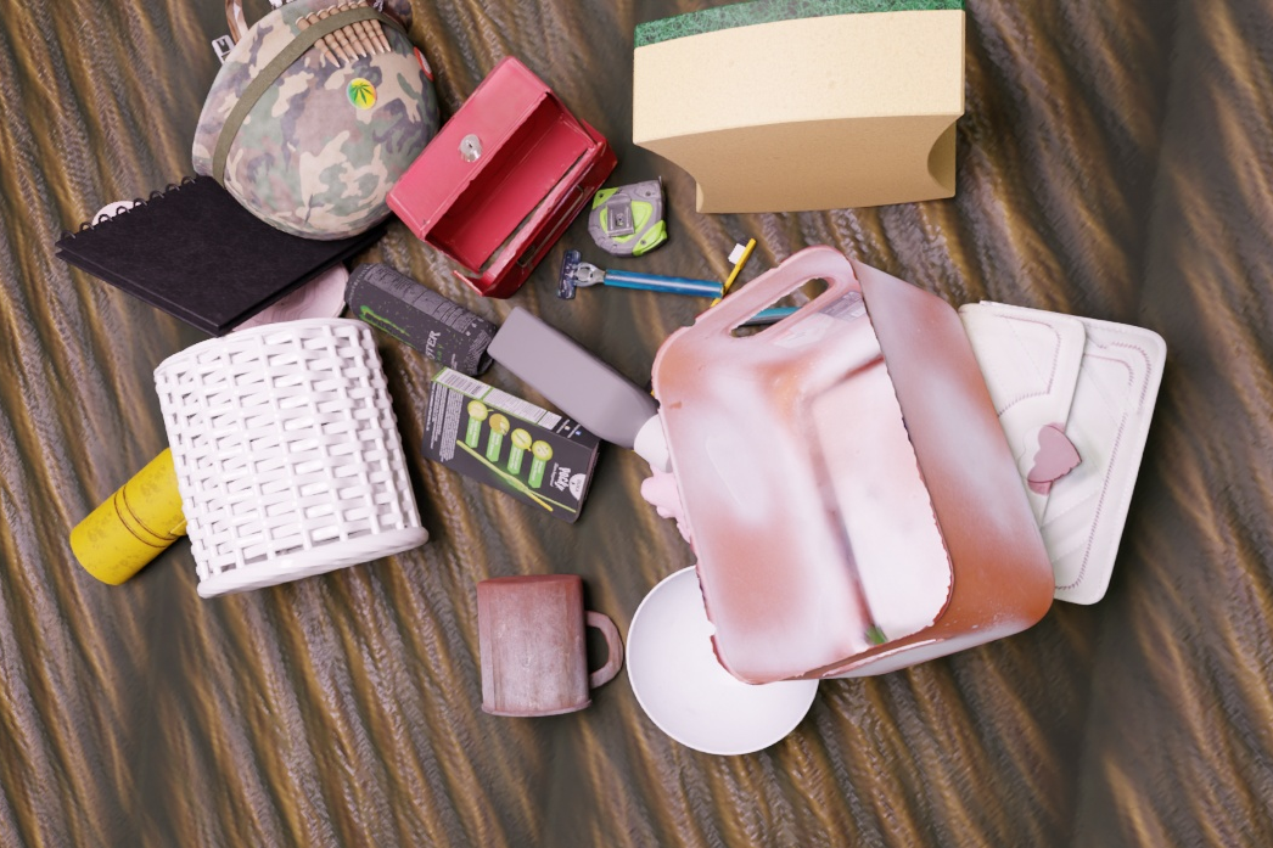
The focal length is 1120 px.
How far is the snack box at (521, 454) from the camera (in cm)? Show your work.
Edge pixels: (426, 409), (591, 480)
True span parallel to the image plane ≈ 15.0 cm
Apparent span = sqrt((591 - 426)^2 + (480 - 409)^2) = 180 px
Depth = focal length * true span / apparent span = 1120 * 15.0 / 180 = 93.3 cm
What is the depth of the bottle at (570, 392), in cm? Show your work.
Edge pixels: (492, 339), (670, 464)
True span parallel to the image plane ≈ 17.1 cm
Apparent span = sqrt((670 - 492)^2 + (464 - 339)^2) = 218 px
Depth = focal length * true span / apparent span = 1120 * 17.1 / 218 = 87.9 cm
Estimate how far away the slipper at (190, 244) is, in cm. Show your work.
Edge pixels: (60, 239), (229, 324)
True span parallel to the image plane ≈ 17.1 cm
Apparent span = sqrt((229 - 60)^2 + (324 - 239)^2) = 189 px
Depth = focal length * true span / apparent span = 1120 * 17.1 / 189 = 101.3 cm
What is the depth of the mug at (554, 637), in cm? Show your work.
Edge pixels: (479, 645), (623, 645)
True span parallel to the image plane ≈ 11.8 cm
Apparent span = 623 - 479 = 144 px
Depth = focal length * true span / apparent span = 1120 * 11.8 / 144 = 91.8 cm
